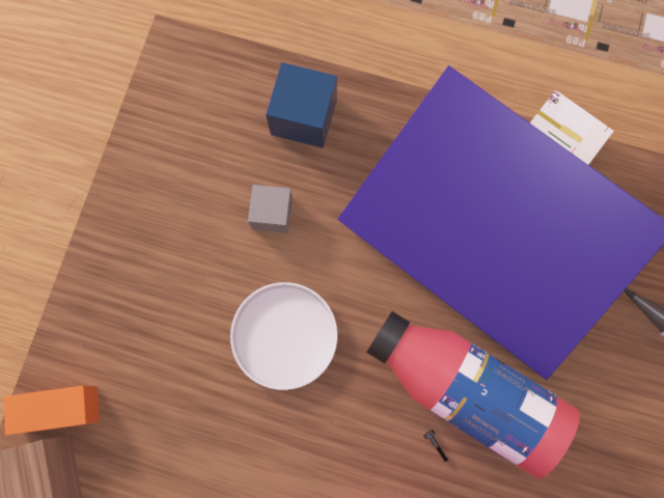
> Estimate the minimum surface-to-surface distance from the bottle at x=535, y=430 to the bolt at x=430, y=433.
0.5 inches
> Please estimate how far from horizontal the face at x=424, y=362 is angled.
25°
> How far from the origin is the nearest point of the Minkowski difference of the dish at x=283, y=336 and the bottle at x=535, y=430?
0.8 inches
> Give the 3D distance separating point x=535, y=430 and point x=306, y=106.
9.4 inches
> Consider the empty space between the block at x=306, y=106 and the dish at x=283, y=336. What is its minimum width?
3.8 inches
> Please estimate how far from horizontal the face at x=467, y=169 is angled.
22°
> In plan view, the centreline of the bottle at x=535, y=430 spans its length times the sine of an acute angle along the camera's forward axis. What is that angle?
32°
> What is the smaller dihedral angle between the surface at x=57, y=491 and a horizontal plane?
90°
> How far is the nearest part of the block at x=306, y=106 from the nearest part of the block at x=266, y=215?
1.5 inches
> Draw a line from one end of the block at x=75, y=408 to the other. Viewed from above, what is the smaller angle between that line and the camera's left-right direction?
8°
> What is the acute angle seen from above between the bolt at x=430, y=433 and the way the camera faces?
32°
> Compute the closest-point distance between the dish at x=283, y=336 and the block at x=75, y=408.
3.5 inches
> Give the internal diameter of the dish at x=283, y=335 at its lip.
2.6 inches
